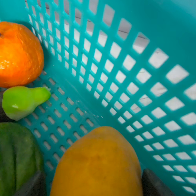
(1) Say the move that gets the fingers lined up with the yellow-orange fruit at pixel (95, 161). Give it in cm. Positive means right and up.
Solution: (0.3, 2.7)
